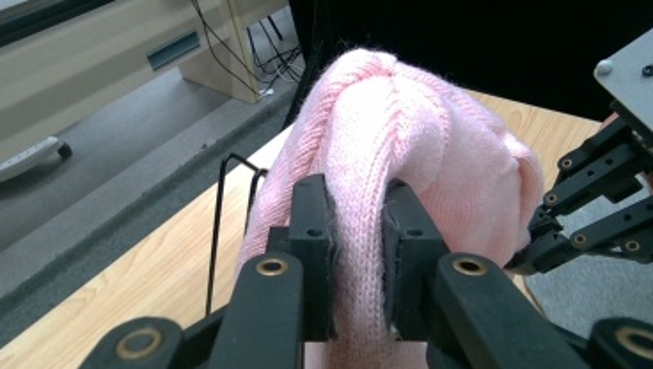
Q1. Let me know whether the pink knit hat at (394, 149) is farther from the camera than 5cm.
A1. Yes.

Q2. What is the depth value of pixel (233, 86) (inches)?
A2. That's 65.9in.

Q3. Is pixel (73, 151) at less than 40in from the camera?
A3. No.

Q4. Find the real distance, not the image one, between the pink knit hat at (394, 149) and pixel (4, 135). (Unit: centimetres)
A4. I'd say 131.4cm.

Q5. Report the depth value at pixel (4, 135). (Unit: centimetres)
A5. 102.8cm or so.

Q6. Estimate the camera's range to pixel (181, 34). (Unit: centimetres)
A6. It's about 132.4cm away.

